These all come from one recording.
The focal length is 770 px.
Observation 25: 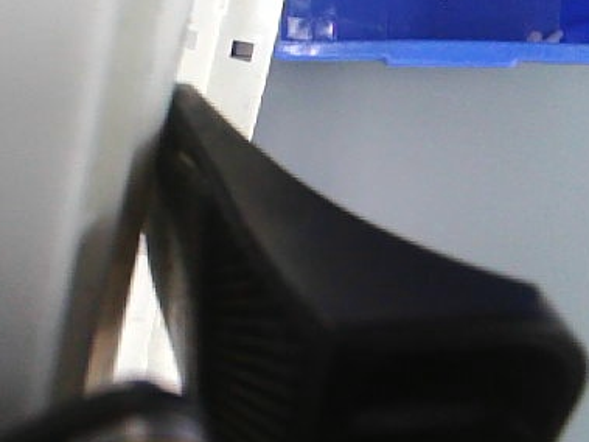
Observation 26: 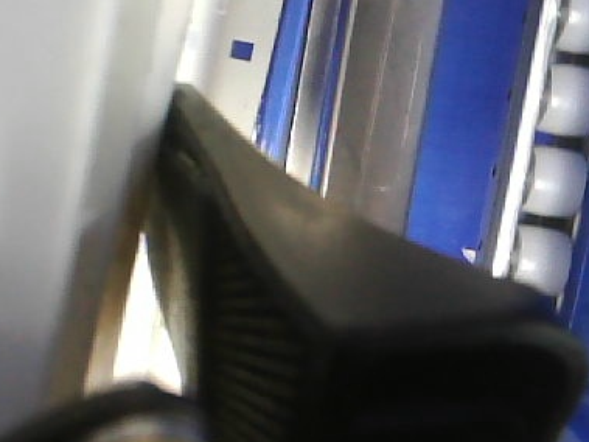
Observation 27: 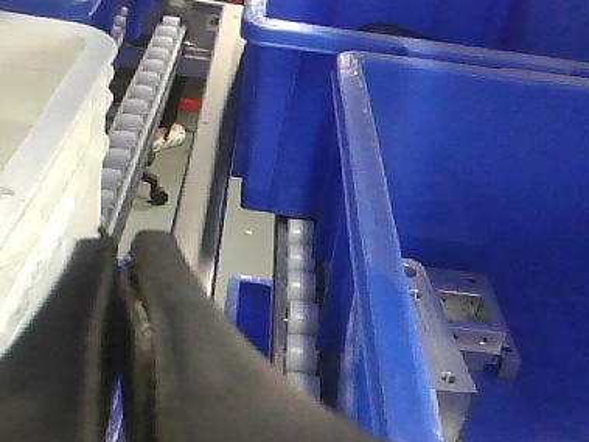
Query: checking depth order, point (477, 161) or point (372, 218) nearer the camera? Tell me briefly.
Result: Looks like point (372, 218).
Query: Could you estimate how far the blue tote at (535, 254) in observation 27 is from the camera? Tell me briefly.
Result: It's roughly 22.9 inches from the lens.
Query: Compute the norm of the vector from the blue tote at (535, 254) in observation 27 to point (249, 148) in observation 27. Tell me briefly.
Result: 9.0 inches or so.
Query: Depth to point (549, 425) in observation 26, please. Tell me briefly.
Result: Maybe 2.5 inches.
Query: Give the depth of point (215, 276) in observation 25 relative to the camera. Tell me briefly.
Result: 3.5 inches or so.
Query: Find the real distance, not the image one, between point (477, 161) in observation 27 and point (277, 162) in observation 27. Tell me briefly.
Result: 6.0 inches or so.
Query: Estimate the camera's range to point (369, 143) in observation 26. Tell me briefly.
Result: The camera is 10.8 inches from point (369, 143) in observation 26.
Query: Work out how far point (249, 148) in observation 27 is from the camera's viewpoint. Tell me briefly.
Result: That's 23.9 inches.
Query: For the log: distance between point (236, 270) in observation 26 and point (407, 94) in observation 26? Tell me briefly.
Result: Straight line: 8.0 inches.
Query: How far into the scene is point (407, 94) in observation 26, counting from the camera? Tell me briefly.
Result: 10.7 inches.
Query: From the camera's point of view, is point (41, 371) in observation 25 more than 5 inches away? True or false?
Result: false
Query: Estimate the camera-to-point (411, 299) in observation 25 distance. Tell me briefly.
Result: I'd estimate 2.6 inches.
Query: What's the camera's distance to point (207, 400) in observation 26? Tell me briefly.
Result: It's about 3.5 inches away.
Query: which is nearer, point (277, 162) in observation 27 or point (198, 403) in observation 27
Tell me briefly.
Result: Going with point (198, 403) in observation 27.
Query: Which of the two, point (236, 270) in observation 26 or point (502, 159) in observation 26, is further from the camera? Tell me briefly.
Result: That's point (502, 159) in observation 26.
